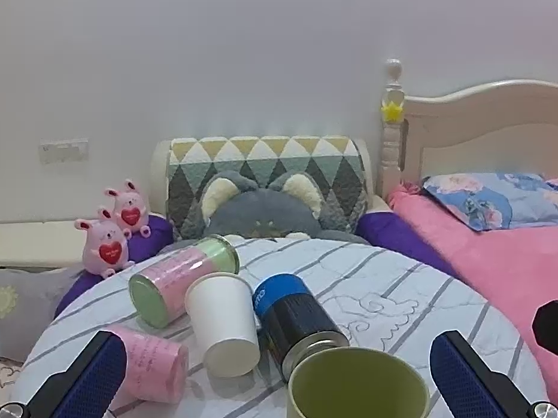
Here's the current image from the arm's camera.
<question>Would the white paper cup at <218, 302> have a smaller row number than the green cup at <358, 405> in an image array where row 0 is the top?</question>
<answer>yes</answer>
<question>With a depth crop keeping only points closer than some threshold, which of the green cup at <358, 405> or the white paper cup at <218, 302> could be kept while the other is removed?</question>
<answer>the green cup</answer>
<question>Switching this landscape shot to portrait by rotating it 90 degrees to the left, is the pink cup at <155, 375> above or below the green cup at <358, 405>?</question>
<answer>below</answer>
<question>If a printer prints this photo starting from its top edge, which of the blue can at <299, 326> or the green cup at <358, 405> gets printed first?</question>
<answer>the blue can</answer>
